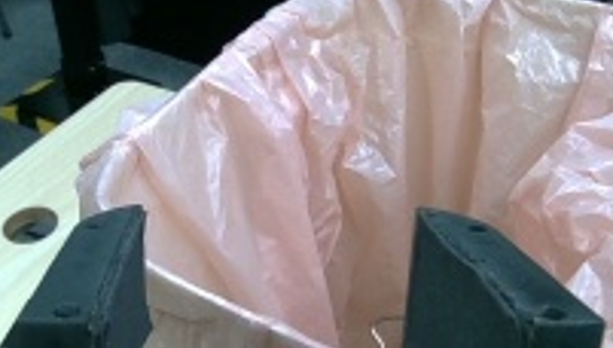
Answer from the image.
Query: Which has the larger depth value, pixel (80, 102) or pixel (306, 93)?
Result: pixel (80, 102)
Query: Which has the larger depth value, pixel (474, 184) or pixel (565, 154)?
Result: pixel (474, 184)
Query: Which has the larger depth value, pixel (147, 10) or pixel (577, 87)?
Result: pixel (147, 10)
